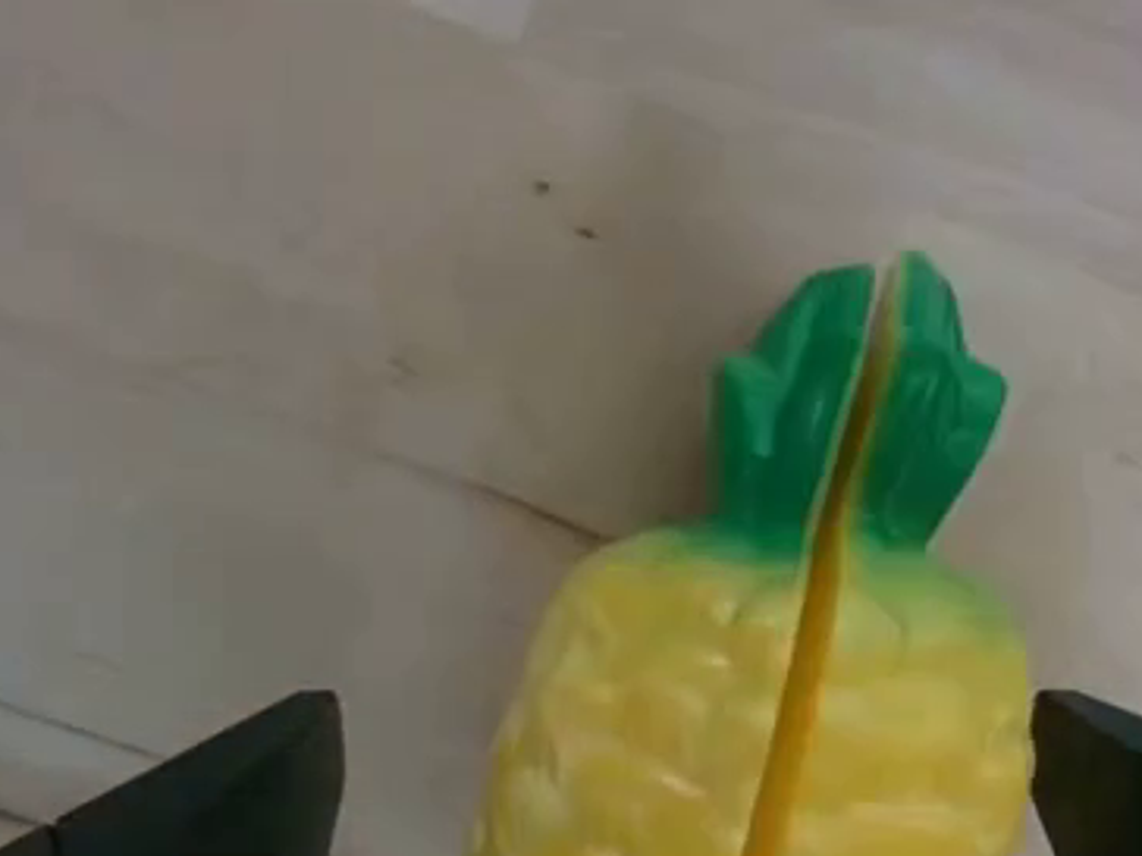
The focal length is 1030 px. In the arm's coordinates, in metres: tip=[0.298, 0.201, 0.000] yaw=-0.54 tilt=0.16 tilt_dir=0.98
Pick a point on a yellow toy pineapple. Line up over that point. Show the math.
Yellow toy pineapple: at (767, 832)
Going straight down, the gripper lands at: (716, 734)
Gap right in the picture ≈ 0.001 m
Gap up in the picture ≈ 0.005 m (measured parallel to the ground, though from here the point appears below the landing spot)
Picture right, in the arm's axes = (cos(yaw), sin(yaw)) = (cos(-0.54), sin(-0.54)) = (0.858, -0.514)
Picture up, in the arm's axes = (-sin(yaw), cos(yaw)) = (0.514, 0.858)
Move = gap right · picture right + gap up · picture up = 0.001 · (0.858, -0.514) + 0.005 · (0.514, 0.858) = (0.003, 0.004) m
Goal = tip + move = (0.298, 0.201) + (0.003, 0.004) = (0.301, 0.205) m
Distance to move = √(0.003² + 0.004²) = 0.005 m
Lined up to begin with (within 0.02 m)? 0.005 < 0.02, so yes
